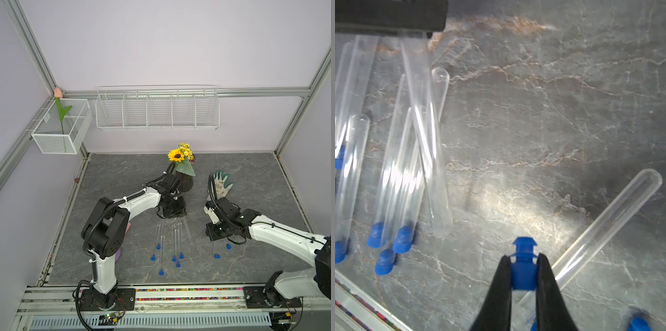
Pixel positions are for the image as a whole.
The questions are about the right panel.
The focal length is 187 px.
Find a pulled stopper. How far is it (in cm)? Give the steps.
Position in the image: (524, 273)
Endpoints: (511, 263), (536, 263)
Size in pixels = 536 - 511 = 25 px
Real size ≈ 1.1 cm
Depth = focal length * real size / size in pixels = 187 * 1.1 / 25 = 8.2 cm
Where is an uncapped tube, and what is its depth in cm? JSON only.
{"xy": [613, 223], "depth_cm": 13.2}
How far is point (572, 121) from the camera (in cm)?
13.3
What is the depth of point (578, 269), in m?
0.144
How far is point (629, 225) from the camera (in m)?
0.131
